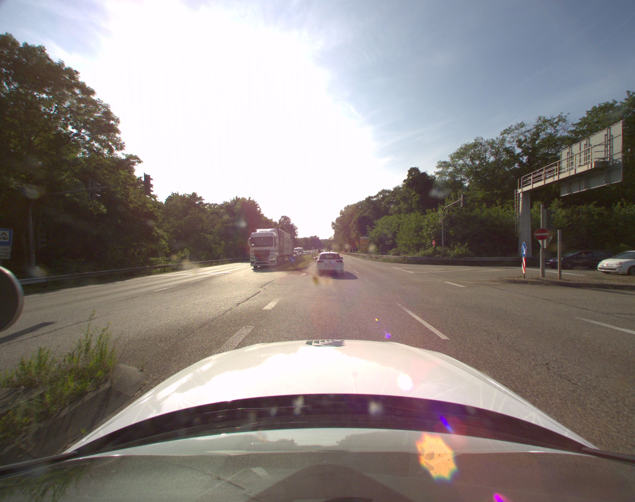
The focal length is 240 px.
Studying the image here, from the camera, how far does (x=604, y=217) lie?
88.7 feet

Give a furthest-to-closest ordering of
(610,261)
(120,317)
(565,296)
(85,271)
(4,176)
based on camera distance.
(85,271) > (610,261) > (4,176) > (565,296) > (120,317)

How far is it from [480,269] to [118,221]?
31.4 m

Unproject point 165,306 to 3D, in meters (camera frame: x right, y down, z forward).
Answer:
(-4.62, 1.64, 7.01)

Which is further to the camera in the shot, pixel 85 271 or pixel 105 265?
pixel 105 265

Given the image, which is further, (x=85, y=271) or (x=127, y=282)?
(x=85, y=271)

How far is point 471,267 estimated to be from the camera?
20.4 metres

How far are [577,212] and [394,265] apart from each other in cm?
2491

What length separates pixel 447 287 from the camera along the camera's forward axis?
9587 millimetres

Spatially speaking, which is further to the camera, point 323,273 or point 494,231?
point 494,231

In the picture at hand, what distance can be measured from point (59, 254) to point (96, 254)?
17.8 feet

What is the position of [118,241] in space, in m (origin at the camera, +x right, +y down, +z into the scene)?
(-19.24, -0.79, 22.44)

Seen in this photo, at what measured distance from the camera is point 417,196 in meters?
49.6

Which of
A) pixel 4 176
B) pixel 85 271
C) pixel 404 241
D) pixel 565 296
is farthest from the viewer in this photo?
pixel 404 241

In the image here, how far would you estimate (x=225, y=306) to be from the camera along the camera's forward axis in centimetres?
657

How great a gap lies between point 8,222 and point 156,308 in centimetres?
2159

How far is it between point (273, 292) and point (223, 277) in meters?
7.82

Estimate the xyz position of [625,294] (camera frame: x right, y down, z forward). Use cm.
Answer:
(1077, 156, 843)

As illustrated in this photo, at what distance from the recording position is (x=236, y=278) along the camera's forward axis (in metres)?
13.9

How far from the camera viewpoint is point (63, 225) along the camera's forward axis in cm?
1929

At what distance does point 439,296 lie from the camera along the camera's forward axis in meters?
7.72

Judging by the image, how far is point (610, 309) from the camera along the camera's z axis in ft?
20.4

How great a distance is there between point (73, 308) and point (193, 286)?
417 cm
